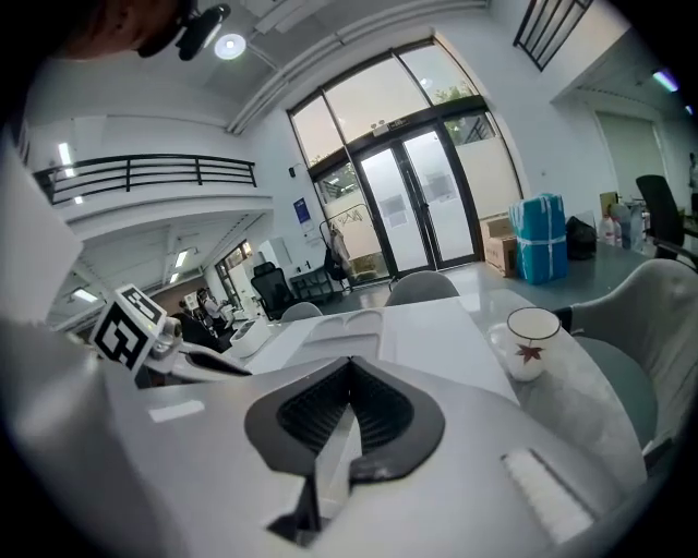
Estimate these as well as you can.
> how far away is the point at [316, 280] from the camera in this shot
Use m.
3.11 meters
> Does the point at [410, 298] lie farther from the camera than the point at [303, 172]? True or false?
false
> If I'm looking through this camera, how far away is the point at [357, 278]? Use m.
3.25 meters
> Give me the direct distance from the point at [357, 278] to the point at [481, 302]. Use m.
2.89 meters
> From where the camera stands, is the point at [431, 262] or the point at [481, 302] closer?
the point at [481, 302]
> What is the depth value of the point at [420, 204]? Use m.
2.38 meters
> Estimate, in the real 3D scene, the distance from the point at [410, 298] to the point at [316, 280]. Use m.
2.59 meters
